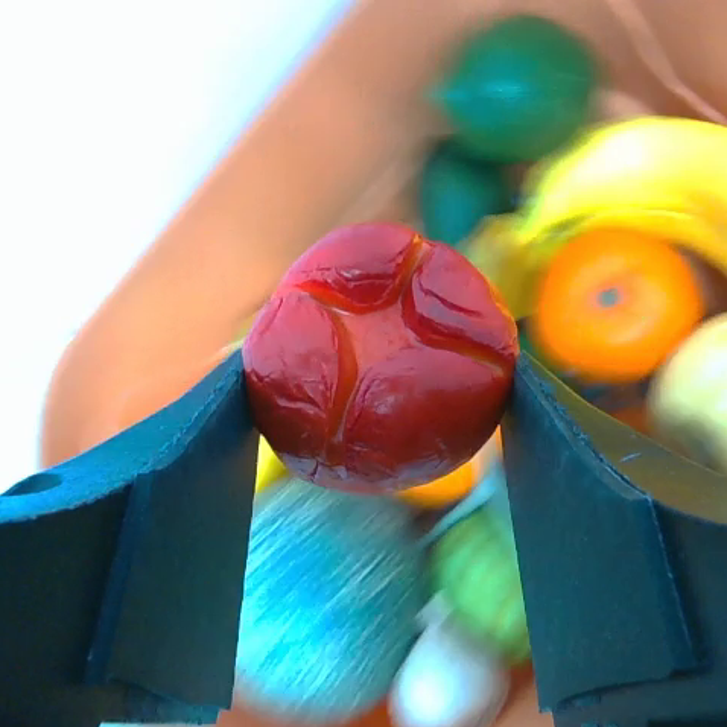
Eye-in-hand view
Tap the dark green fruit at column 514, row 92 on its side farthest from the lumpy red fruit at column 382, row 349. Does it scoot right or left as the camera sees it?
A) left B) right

A

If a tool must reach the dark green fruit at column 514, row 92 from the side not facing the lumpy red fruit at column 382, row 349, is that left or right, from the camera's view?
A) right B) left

A

